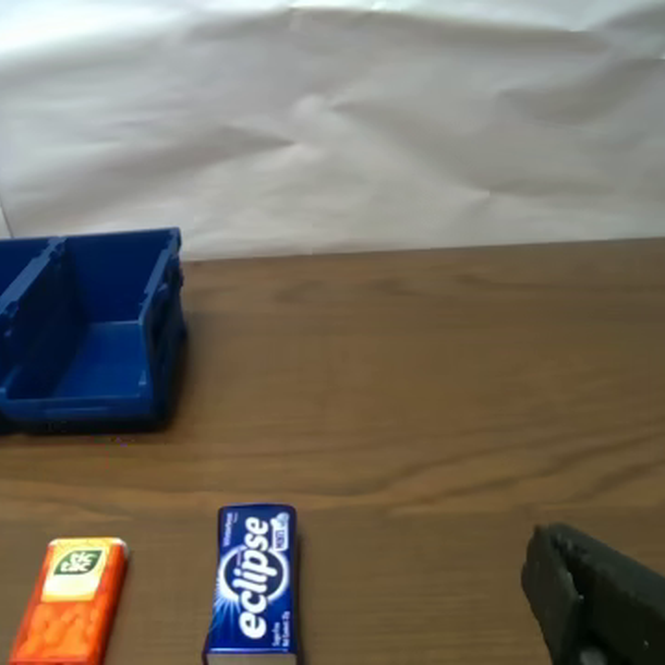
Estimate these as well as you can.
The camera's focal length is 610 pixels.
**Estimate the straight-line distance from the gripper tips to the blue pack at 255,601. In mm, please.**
165

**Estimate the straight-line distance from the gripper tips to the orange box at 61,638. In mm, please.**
198

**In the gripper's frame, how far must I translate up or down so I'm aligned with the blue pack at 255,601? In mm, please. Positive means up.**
-137

